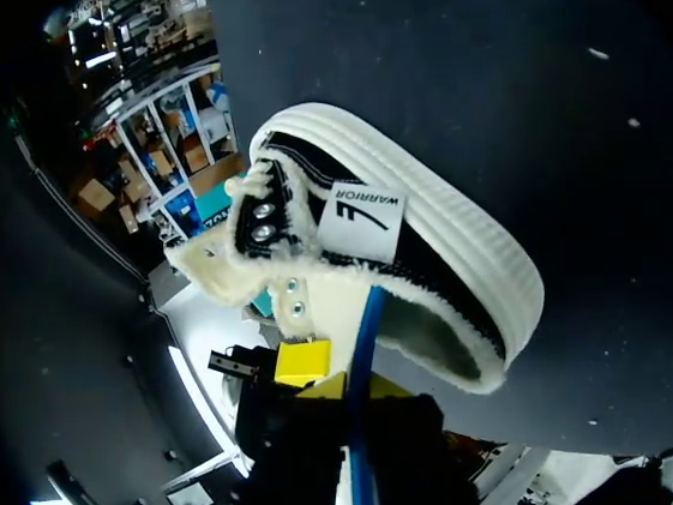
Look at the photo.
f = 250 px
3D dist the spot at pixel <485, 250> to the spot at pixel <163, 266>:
4.670 m
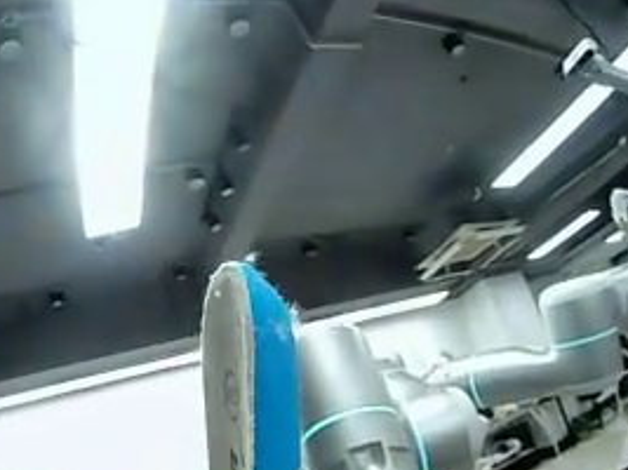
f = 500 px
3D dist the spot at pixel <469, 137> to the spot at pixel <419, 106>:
0.862 m
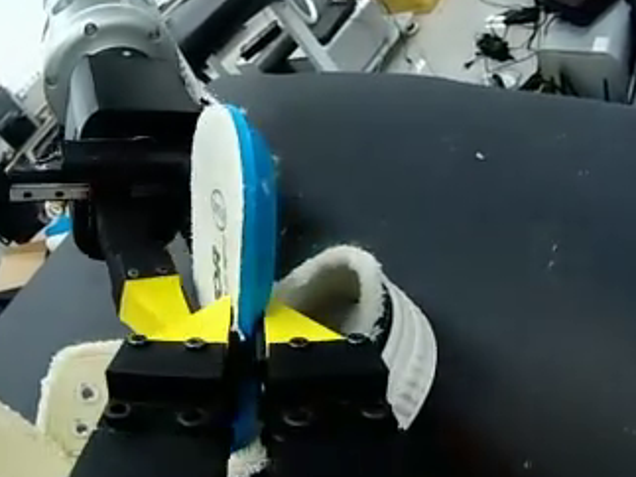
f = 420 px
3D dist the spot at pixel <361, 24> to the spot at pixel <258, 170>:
1.792 m
